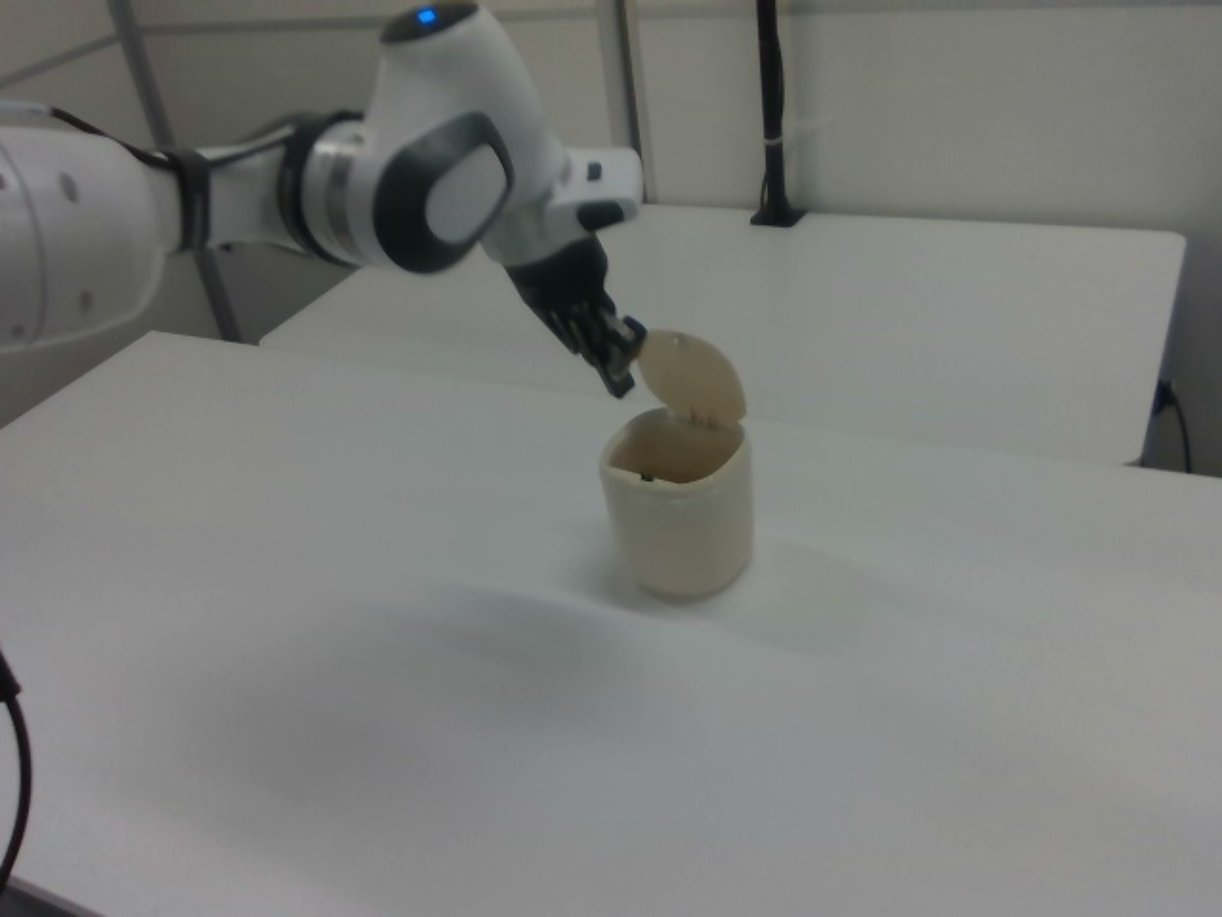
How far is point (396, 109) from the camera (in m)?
0.722
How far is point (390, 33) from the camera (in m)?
0.738
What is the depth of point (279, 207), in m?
0.770
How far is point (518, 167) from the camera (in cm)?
78.5
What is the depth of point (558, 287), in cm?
86.3
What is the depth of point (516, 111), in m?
0.765
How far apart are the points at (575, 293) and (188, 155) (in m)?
0.287
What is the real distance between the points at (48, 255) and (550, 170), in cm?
35.8
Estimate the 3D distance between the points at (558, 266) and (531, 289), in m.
0.031
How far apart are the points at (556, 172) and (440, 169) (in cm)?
12.1
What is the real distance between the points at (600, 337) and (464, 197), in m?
0.212
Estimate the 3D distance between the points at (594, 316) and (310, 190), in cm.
23.9
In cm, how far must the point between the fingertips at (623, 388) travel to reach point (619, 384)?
2.3
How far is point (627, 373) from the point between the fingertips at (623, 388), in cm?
2.8
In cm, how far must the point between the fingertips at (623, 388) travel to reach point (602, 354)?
6.3
